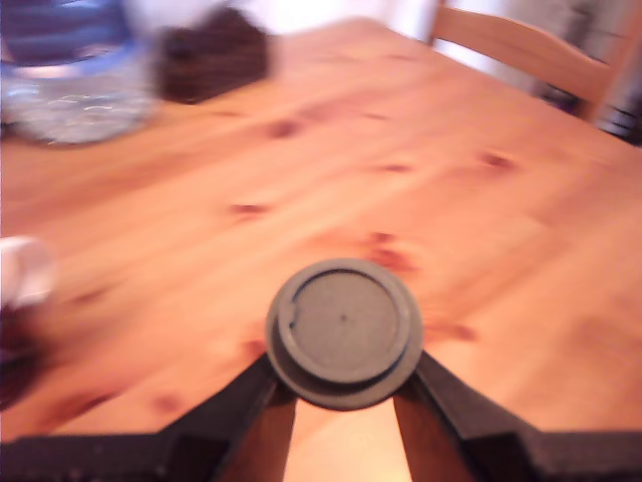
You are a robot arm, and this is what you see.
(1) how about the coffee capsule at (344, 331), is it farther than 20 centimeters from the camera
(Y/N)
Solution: N
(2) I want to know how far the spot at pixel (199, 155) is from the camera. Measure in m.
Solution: 0.487 meters, roughly.
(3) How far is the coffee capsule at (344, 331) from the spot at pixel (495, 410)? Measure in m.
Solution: They're about 0.033 meters apart.
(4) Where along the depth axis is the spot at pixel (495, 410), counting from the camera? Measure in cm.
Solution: Looks like 8.5 centimeters.
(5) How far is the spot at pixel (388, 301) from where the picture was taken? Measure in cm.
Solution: It's roughly 10.4 centimeters from the lens.
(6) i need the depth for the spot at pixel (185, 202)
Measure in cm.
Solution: Roughly 43.1 centimeters from the viewpoint.
